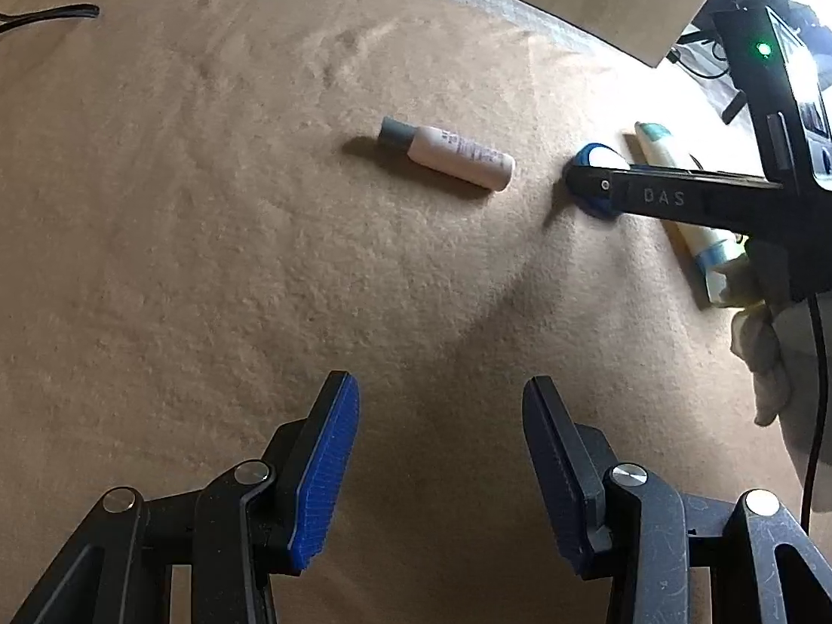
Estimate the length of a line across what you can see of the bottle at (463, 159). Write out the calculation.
Real size ~ 7.1 cm
Edge pixels: (381, 129), (511, 177)
Size in pixels = sqrt((511 - 381)**2 + (177 - 129)**2) = 139 px
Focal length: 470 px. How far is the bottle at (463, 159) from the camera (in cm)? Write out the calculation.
Depth = focal length * real size / size in pixels = 470 * 7.1 / 139 = 24.0 cm
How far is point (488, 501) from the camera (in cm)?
17.6
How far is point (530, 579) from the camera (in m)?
0.165
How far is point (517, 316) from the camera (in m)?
0.222
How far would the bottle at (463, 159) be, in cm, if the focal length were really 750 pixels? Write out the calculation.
Depth = focal length * real size / size in pixels = 750 * 7.1 / 139 = 38.3 cm
